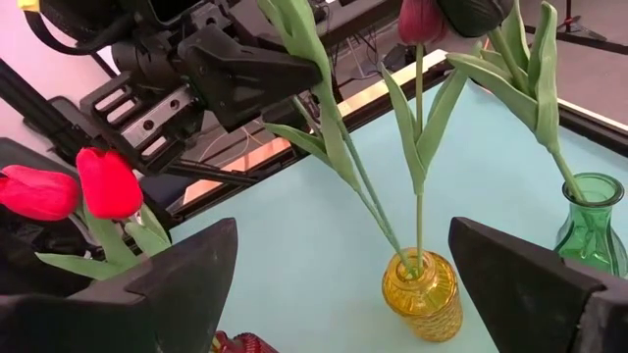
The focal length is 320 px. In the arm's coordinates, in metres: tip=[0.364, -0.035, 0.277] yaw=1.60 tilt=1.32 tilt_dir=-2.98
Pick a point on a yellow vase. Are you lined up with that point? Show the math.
Yellow vase: pixel (422, 292)
Where the gripper would land if it went straight down: below the image
Offset right in the image ≈ -0.001 m
Offset up in the image ≈ 0.091 m
Image right, in the arm's axes = (cos(yaw), sin(yaw)) = (cos(1.60), sin(1.60)) = (-0.029, 1.000)
Image up, in the arm's axes = (-sin(yaw), cos(yaw)) = (-1.000, -0.029)
Move = offset right × image right + offset up × image up = -0.001 × (-0.029, 1.000) + 0.091 × (-1.000, -0.029) = (-0.091, -0.004) m
Target = tip + move = (0.364, -0.035) + (-0.091, -0.004) = (0.273, -0.039) m
Length of the move = √((-0.091)² + (-0.004)²) = 0.091 m
Lined up (within 0.02 m)? 0.091 ≥ 0.02, so no
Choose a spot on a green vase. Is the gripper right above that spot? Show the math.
Green vase: pixel (591, 221)
Where the gripper would land if it went straight down: below the image
Offset right in the image ≈ 0.145 m
Offset up in the image ≈ 0.107 m
Image right, in the arm's axes = (cos(yaw), sin(yaw)) = (cos(1.60), sin(1.60)) = (-0.029, 1.000)
Image up, in the arm's axes = (-sin(yaw), cos(yaw)) = (-1.000, -0.029)
Move = offset right × image right + offset up × image up = 0.145 × (-0.029, 1.000) + 0.107 × (-1.000, -0.029) = (-0.111, 0.142) m
Target = tip + move = (0.364, -0.035) + (-0.111, 0.142) = (0.253, 0.107) m
Length of the move = √((-0.111)² + 0.142²) = 0.180 m
Lined up (within 0.02 m)? 0.180 ≥ 0.02, so no
